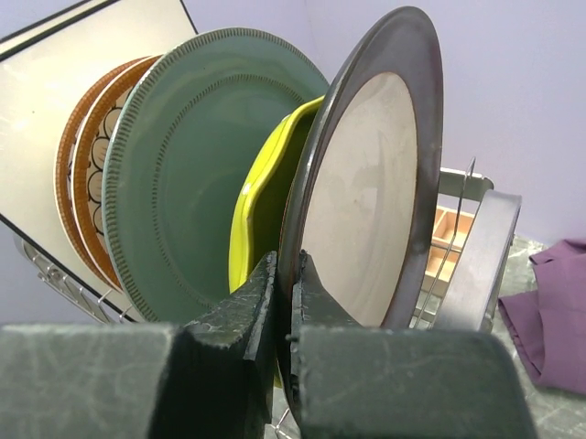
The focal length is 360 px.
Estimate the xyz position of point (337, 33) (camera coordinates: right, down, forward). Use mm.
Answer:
(70, -349, 675)

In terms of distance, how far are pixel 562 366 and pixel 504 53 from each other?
43.4 centimetres

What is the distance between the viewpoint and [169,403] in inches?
1.37

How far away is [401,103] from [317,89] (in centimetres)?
10.5

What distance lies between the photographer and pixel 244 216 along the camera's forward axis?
0.520 feet

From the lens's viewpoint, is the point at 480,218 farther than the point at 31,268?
No

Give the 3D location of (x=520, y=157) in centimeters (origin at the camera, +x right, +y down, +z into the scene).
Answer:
(36.0, -9.8, 58.2)

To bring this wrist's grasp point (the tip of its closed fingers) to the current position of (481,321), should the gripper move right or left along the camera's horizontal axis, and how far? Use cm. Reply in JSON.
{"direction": "right", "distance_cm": 9.1}

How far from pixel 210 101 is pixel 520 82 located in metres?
0.488

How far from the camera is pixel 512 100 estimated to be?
0.535m

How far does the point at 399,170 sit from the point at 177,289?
0.152 meters

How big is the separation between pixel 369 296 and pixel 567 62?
1.493 feet

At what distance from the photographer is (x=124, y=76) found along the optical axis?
0.230 metres

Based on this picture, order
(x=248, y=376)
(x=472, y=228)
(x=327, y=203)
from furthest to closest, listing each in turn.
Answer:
(x=472, y=228) → (x=327, y=203) → (x=248, y=376)

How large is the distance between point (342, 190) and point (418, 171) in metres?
0.096

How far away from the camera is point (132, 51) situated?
0.277 m

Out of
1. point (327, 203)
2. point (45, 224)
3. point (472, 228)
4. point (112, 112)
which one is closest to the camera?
point (327, 203)

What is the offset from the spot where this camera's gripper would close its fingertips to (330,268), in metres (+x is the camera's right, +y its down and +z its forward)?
(0.020, 0.007, 0.029)

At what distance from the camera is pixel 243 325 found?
0.251 feet

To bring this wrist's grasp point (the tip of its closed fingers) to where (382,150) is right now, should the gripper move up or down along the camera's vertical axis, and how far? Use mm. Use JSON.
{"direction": "up", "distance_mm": 55}

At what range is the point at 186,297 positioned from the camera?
215mm

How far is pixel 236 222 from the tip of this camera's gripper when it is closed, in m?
0.033

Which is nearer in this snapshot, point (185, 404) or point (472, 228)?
point (185, 404)

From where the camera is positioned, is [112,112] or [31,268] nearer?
[112,112]

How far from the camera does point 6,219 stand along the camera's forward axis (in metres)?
0.233

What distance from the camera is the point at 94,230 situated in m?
0.226

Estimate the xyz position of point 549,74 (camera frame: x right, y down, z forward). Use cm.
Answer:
(33.7, -19.3, 47.9)
